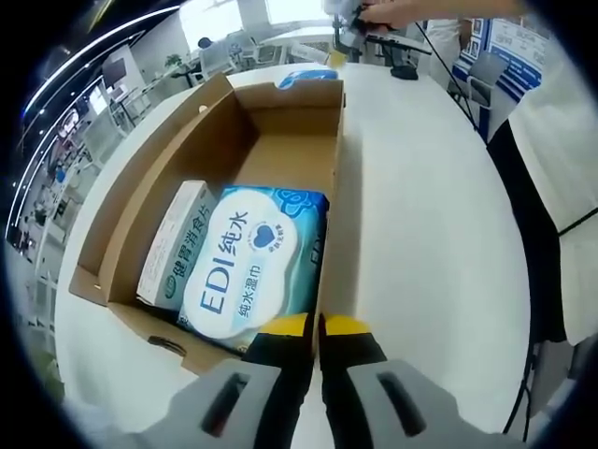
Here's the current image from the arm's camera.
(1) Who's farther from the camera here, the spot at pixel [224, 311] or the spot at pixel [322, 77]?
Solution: the spot at pixel [322, 77]
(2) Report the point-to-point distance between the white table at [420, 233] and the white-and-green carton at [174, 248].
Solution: 23.3 centimeters
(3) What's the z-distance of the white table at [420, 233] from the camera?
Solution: 18.6 centimeters
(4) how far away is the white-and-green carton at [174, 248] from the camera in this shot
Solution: 13.0 centimeters
